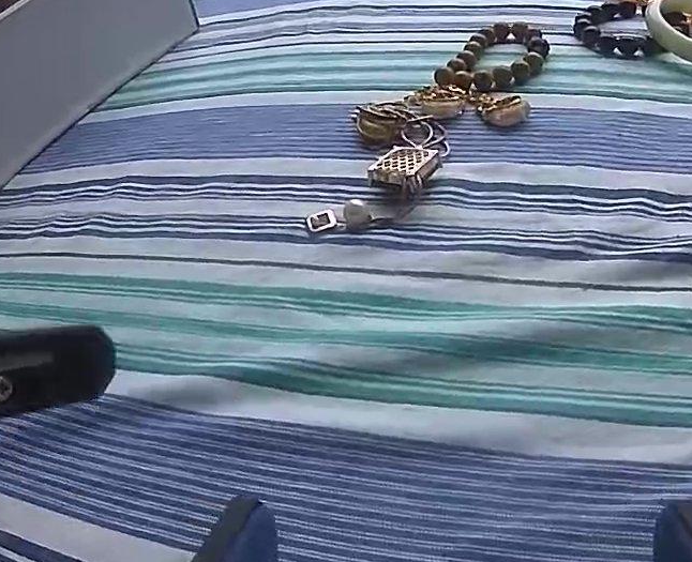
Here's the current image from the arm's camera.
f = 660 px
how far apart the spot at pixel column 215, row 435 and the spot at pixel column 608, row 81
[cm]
27.4 cm
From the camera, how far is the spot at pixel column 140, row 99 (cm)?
43.2 cm
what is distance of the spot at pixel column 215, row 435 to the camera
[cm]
22.8 cm
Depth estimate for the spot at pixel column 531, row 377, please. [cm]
21.6 cm
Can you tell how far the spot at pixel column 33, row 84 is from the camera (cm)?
39.0 cm
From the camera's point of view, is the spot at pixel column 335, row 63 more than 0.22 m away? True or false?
true
